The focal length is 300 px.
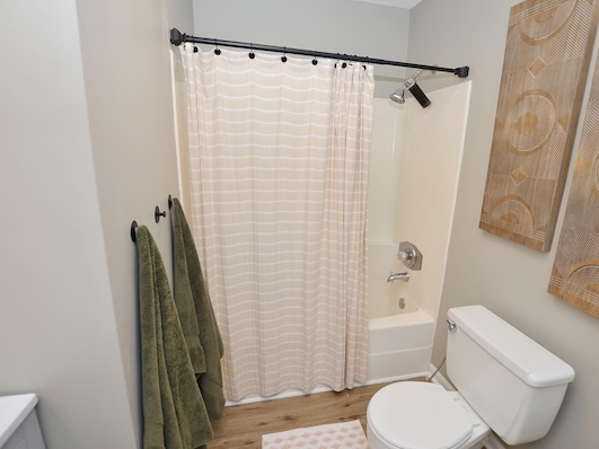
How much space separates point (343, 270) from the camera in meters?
1.71

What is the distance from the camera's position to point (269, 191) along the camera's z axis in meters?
1.57

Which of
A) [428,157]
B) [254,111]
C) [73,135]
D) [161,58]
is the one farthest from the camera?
[428,157]

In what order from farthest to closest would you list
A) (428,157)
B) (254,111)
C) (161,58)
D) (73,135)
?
(428,157)
(254,111)
(161,58)
(73,135)

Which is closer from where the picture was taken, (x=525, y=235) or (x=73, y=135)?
(x=73, y=135)

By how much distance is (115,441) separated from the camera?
86 cm

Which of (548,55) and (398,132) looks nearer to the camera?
(548,55)

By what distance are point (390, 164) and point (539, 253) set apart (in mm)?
1319

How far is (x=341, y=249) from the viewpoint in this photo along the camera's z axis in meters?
1.68

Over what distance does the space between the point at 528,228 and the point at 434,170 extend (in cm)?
75

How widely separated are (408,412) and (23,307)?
4.37ft

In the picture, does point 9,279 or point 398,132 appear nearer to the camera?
point 9,279

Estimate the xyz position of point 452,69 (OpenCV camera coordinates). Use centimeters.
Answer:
(85, -85, 159)

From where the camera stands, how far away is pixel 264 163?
1.54m

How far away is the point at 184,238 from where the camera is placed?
1334 mm

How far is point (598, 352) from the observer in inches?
38.2

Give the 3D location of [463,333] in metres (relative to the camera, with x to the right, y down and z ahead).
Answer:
(0.75, 0.50, 1.32)

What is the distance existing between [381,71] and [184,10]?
1317mm

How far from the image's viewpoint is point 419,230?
203 cm

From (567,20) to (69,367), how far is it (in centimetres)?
190

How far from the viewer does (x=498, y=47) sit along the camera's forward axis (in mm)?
1359

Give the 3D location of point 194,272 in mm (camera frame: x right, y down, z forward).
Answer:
(-457, 211, 1359)

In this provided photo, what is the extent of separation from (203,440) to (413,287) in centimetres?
156
